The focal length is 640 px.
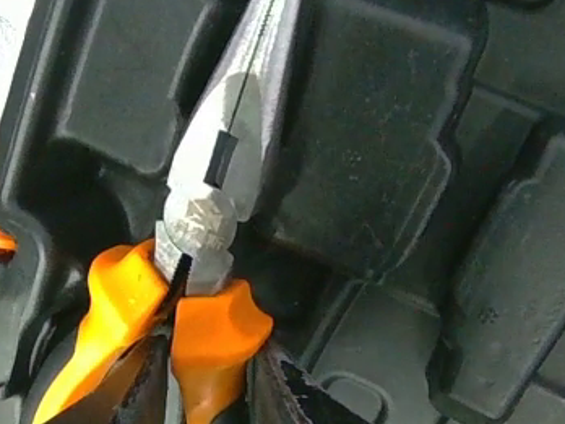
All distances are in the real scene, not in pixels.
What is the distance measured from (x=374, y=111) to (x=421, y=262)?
0.120ft

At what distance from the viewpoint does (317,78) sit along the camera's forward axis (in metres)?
0.121

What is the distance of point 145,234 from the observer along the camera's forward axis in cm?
14.7

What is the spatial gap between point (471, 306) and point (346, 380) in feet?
0.138

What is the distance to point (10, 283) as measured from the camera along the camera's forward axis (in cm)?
14.1

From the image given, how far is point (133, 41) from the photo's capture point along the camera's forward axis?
12.6 cm

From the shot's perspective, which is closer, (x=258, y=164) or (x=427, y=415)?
(x=258, y=164)

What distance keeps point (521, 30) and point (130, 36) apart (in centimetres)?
7.4

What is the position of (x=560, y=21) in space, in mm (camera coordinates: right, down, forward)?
(50, -34, 124)

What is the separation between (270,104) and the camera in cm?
11.6

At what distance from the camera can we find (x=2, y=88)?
0.552ft

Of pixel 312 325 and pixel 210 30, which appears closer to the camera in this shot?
pixel 210 30

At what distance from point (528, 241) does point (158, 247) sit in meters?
0.069

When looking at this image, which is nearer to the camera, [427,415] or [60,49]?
[60,49]

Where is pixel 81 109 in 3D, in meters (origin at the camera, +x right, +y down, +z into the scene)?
(-0.042, -0.021, 0.132)

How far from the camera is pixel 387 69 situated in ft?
0.384

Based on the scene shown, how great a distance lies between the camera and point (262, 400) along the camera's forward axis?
0.377ft

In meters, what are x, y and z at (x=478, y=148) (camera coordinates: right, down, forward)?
(0.038, -0.012, 0.130)

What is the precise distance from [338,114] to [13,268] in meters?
0.080

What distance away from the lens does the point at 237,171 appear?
0.393ft

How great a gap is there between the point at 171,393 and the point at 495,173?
0.081m
